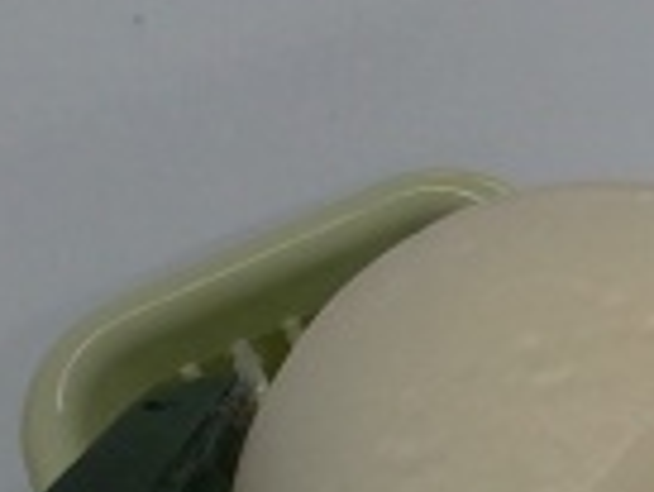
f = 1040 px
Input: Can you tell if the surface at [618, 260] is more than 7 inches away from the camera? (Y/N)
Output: N
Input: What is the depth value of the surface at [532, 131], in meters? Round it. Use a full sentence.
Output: The z-distance from the camera to the surface at [532, 131] is 0.21 meters.
